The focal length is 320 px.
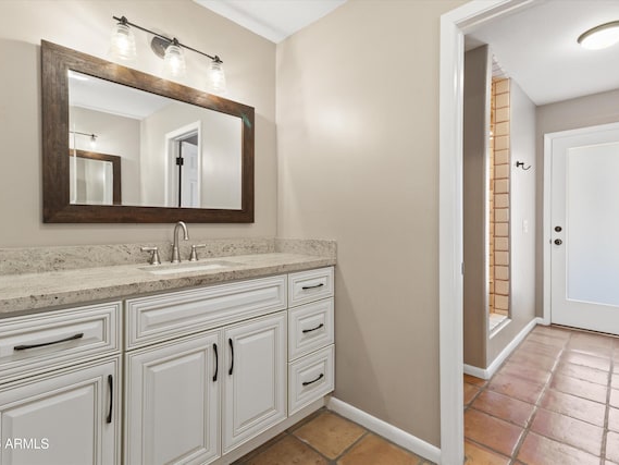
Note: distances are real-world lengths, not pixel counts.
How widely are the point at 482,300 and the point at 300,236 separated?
1370 millimetres

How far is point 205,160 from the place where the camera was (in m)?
2.02

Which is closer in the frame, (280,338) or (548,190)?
(280,338)

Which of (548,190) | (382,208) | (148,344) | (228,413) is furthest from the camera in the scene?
(548,190)

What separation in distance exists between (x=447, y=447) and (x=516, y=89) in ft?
9.77

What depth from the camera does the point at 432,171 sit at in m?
1.53

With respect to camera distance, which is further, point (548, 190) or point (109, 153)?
point (548, 190)

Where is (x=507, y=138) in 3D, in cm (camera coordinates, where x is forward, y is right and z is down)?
(269, 168, -79)

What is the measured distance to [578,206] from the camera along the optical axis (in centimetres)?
326

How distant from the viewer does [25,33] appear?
140 cm

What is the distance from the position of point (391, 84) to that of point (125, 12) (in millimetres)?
1405

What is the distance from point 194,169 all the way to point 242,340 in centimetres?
107

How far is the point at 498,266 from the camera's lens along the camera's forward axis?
278 cm

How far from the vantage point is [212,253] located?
79.1 inches

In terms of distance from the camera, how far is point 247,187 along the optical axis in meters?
2.18

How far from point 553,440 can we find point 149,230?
94.9 inches

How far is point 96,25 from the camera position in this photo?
5.17 ft

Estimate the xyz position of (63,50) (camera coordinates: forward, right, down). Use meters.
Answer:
(1.47, -1.10, -0.81)

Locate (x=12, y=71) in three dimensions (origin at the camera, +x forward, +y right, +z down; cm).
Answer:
(137, -123, -67)

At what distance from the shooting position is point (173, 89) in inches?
72.5

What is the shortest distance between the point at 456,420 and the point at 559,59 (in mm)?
2752

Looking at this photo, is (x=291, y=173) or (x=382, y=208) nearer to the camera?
(x=382, y=208)

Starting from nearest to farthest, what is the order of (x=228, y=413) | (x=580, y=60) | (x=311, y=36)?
1. (x=228, y=413)
2. (x=311, y=36)
3. (x=580, y=60)
